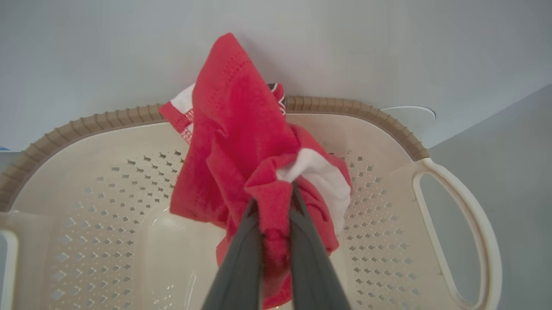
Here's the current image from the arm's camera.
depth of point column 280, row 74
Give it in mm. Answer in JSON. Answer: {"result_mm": 144}
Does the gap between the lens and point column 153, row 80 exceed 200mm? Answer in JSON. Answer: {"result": false}
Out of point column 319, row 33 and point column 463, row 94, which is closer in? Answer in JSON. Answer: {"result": "point column 319, row 33"}
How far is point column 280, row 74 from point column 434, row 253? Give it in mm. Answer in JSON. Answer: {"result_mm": 154}
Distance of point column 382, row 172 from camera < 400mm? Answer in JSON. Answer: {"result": true}
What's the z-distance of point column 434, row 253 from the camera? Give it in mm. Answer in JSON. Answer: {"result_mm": 130}
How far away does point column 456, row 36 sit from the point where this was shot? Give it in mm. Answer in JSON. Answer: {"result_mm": 117}
